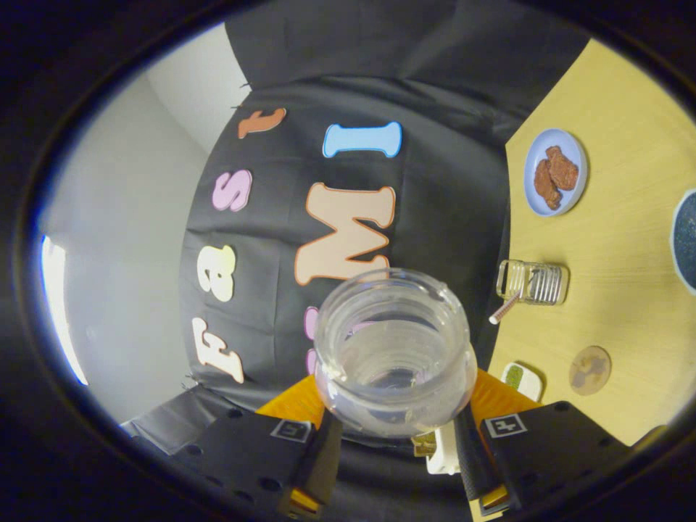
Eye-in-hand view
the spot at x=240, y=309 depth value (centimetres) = 84.5
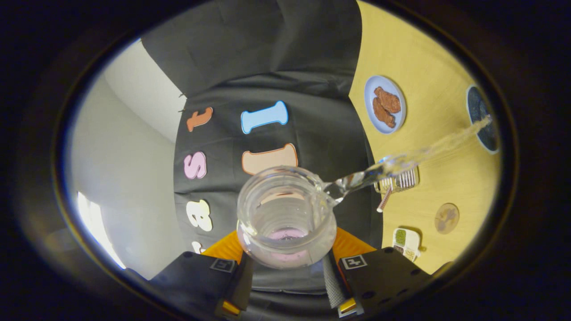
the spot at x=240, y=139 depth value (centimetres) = 83.7
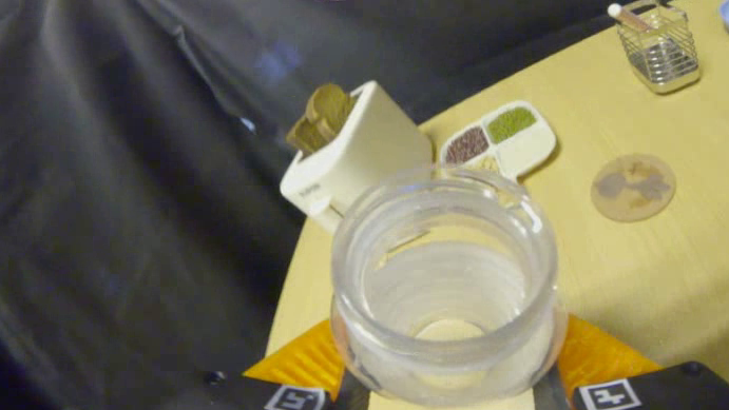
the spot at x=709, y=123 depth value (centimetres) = 20.9
